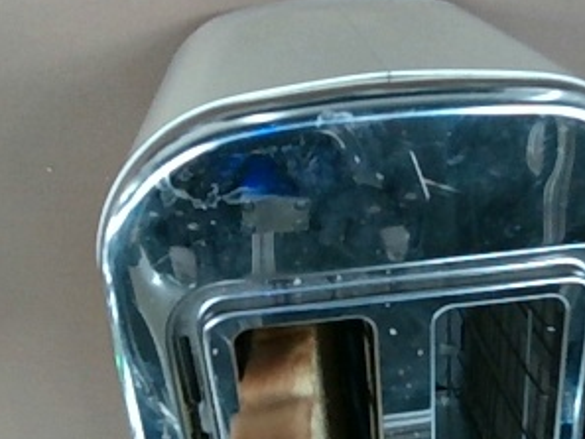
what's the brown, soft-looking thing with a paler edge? a slice of bread
how far point <264, 414> from the toaster near <390, 406>
Use meters. No need to be exact. Number only. 0.04
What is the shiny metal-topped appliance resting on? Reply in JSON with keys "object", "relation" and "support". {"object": "toaster", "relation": "on", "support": "plain brownish surface"}
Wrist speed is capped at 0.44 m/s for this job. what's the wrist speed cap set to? The wrist speed cap is 0.44 m/s.
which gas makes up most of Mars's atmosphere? carbon dioxide
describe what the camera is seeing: A close view from above of a shiny metal-topped toaster on a plain surface, with a piece of bread in one of its two visible slots.
